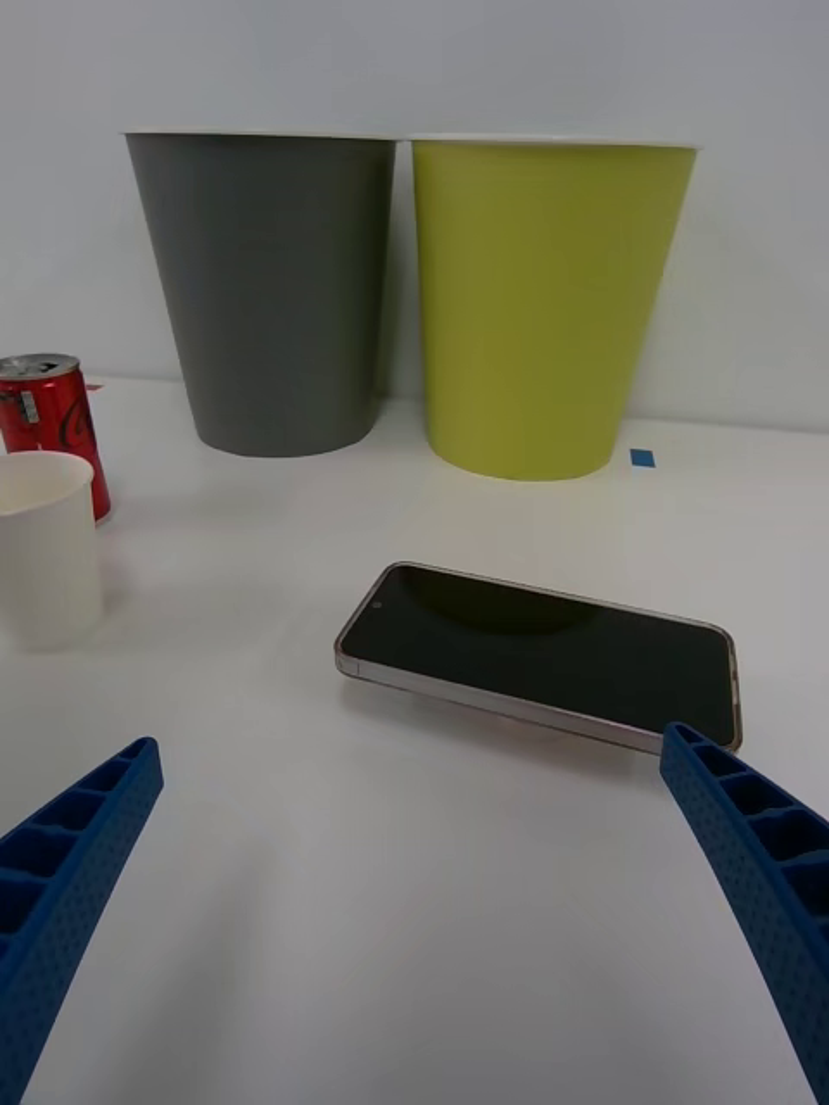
(1) What is the longest measurement of the dark phone in millimeters? Answer in a sentence.
Solution: The longest measurement of the dark phone is around 163 millimeters.
(2) What's the distance from my viewpoint to the dark phone in millimeters? Answer in a sentence.
Solution: From the viewpoint of this photo, the dark phone is 285 millimeters away.
